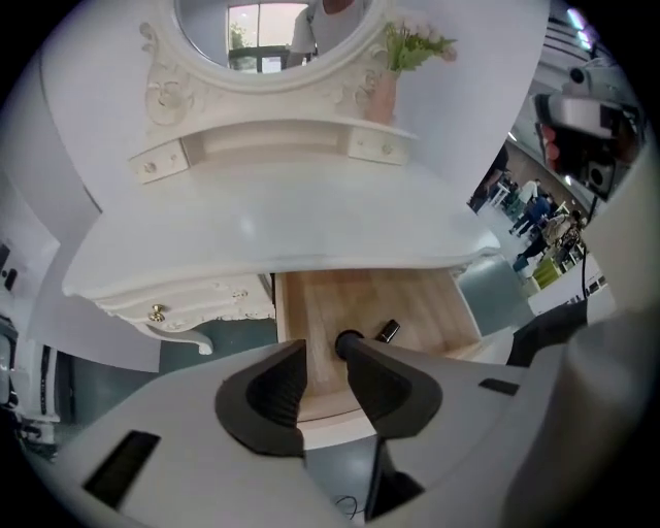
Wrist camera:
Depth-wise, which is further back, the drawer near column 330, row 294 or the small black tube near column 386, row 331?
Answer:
The drawer.
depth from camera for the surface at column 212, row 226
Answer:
6.8 inches.
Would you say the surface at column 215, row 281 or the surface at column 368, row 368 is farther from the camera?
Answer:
The surface at column 215, row 281.
